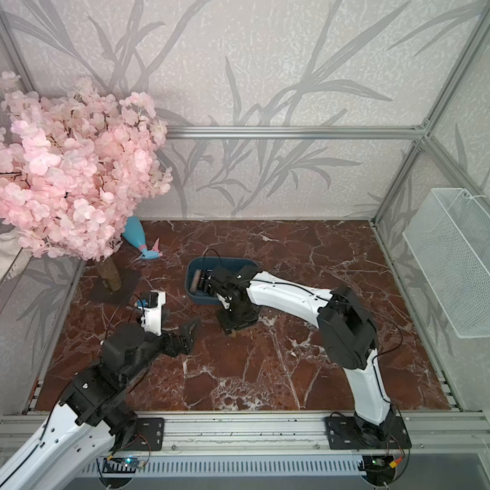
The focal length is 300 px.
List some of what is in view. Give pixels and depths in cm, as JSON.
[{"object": "beige nude lipstick tube", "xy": [194, 288], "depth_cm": 101.0}, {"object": "dark square tree base", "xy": [100, 292], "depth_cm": 100.8}, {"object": "pink cherry blossom tree crown", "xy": [62, 190], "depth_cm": 59.9}, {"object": "brown artificial tree trunk", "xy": [107, 270], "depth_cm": 92.1}]
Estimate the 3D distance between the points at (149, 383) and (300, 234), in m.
0.75
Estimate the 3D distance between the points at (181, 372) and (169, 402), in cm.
8.2
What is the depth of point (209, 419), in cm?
78.3
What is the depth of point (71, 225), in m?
0.54
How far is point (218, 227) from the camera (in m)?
1.21
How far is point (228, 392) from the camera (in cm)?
81.8
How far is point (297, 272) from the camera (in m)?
1.07
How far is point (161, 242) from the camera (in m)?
1.16
